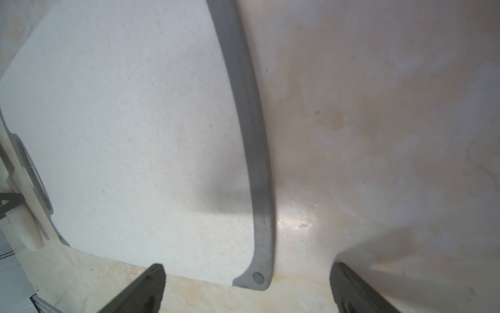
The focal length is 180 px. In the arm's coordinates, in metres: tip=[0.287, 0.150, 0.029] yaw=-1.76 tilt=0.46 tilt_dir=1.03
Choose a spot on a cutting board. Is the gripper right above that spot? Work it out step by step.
Cutting board: at (118, 109)
Going straight down, the gripper lands at: (259, 243)
Error right in the picture ≈ -0.107 m
Error up in the picture ≈ 0.073 m
Picture right, in the arm's axes = (cos(yaw), sin(yaw)) = (cos(-1.76), sin(-1.76)) = (-0.188, -0.982)
Picture up, in the arm's axes = (-sin(yaw), cos(yaw)) = (0.982, -0.188)
Move = error right × picture right + error up × picture up = -0.107 × (-0.188, -0.982) + 0.073 × (0.982, -0.188) = (0.092, 0.091) m
New position = tip + move = (0.287, 0.150) + (0.092, 0.091) = (0.379, 0.241) m
Length of the move = √(0.092² + 0.091²) = 0.129 m
Lined up (within 0.02 m)? 0.129 ≥ 0.02, so no
